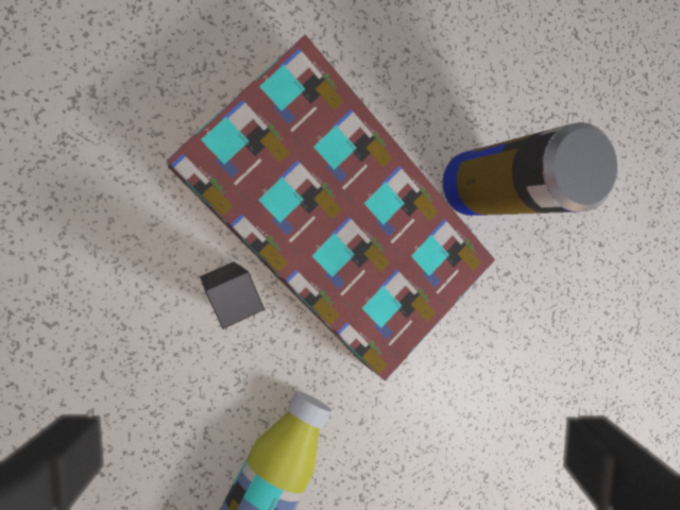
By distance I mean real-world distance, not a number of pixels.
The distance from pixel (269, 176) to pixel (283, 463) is 19.3 centimeters.
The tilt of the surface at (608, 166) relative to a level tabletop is 0 deg.
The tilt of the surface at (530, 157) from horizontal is 90 deg.
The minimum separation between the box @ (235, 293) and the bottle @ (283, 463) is 7.8 centimeters.
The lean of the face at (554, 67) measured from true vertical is 90 deg.
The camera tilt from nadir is 17 deg.
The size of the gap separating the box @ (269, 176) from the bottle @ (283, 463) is 4.1 centimeters.
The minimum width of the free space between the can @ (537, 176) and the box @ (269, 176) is 1.8 centimeters.
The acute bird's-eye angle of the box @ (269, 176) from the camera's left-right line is 46 deg.
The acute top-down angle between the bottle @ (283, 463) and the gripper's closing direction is 61 deg.
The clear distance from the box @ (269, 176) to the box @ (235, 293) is 1.4 centimeters.
